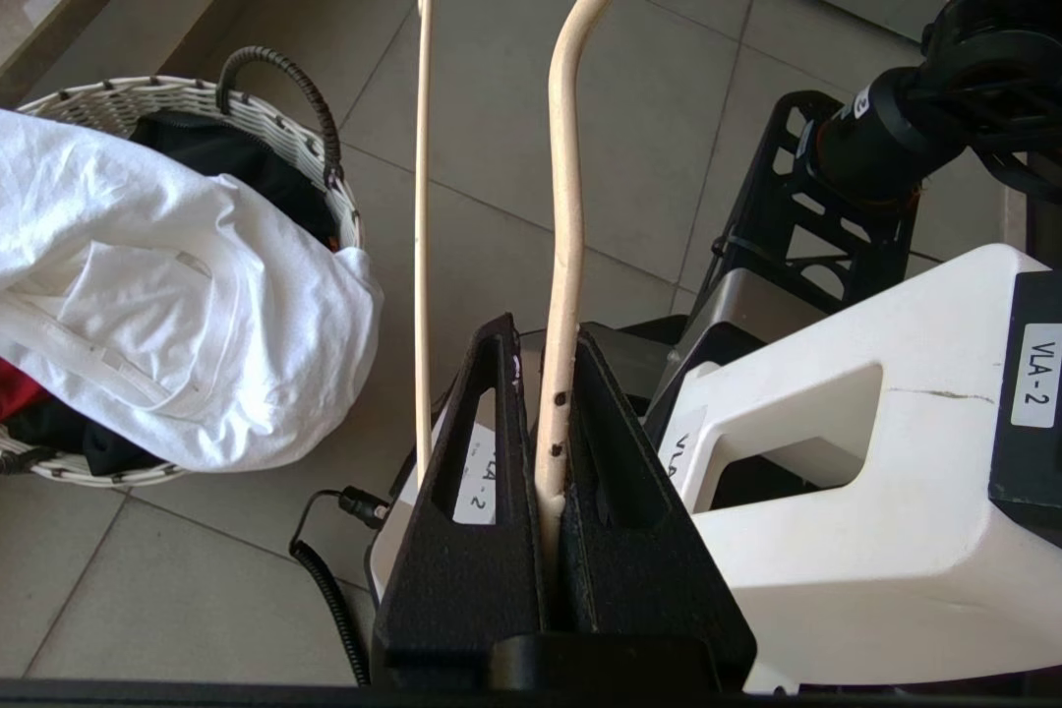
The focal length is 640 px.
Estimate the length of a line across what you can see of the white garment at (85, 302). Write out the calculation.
True size ~ 19.4 cm
Opposite edges: (50, 392), (145, 148)
Apparent size = sqrt((145 - 50)**2 + (392 - 148)**2) = 262 px
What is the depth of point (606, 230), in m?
1.05
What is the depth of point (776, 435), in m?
0.37
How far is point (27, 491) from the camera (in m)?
0.76
